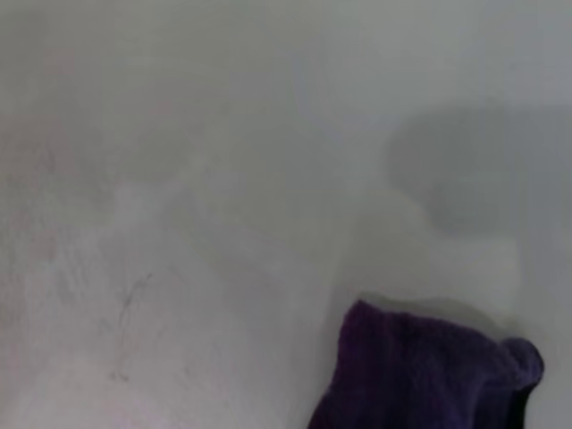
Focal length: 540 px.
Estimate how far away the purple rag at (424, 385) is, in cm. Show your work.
Actual size ~ 6.9 cm
Edge pixels: (337, 365), (524, 409)
Size in pixels = sqrt((524 - 337)**2 + (409 - 365)**2) = 192 px
Distance from the camera = focal length * actual size / size in pixels = 540 * 6.9 / 192 = 19.4 cm
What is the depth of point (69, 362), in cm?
20.9
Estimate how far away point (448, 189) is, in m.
0.228
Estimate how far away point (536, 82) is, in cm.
24.0
